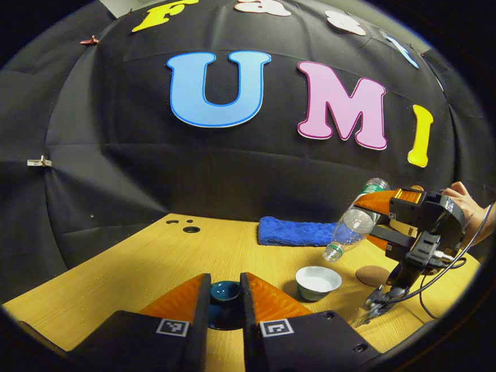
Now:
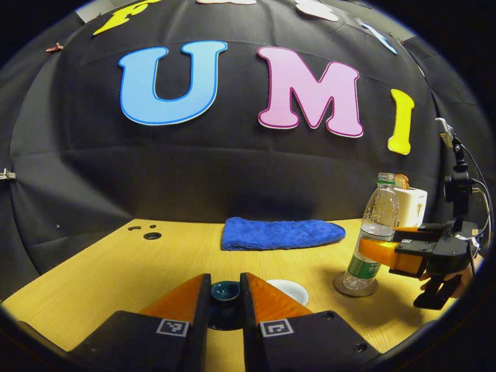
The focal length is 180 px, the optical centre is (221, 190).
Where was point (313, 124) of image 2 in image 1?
[344, 137]
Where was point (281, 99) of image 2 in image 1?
[318, 112]
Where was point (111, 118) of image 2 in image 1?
[158, 116]
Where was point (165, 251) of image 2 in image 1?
[206, 244]
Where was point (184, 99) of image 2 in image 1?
[232, 105]
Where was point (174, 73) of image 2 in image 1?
[223, 79]
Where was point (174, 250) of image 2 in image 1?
[215, 243]
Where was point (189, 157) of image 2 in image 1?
[233, 158]
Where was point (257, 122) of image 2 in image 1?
[296, 131]
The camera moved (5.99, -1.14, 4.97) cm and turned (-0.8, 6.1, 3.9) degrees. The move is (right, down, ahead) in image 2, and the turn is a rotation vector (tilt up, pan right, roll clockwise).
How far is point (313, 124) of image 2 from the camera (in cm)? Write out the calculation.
In image 1: (344, 137)
Lens distortion: too large to triangulate
Depth ~ 43.3 cm
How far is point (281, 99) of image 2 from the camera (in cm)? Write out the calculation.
In image 1: (318, 112)
Lens distortion: too large to triangulate
Depth ~ 41.3 cm
